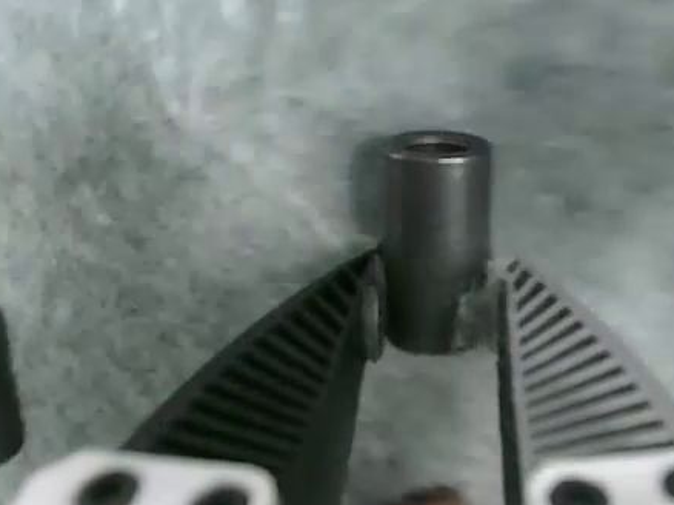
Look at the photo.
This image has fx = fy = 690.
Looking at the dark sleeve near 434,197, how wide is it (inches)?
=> 0.7 in
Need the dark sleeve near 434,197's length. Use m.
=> 0.038 m
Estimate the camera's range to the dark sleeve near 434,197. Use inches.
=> 4.3 in
